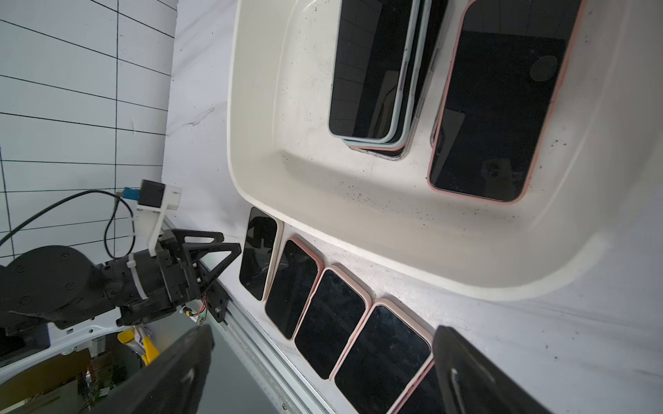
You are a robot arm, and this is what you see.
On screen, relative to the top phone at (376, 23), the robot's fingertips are lower.
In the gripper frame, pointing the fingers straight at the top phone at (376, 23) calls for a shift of 4.6 cm right and 13.3 cm up.
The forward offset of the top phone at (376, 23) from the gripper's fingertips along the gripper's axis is 19.4 cm.
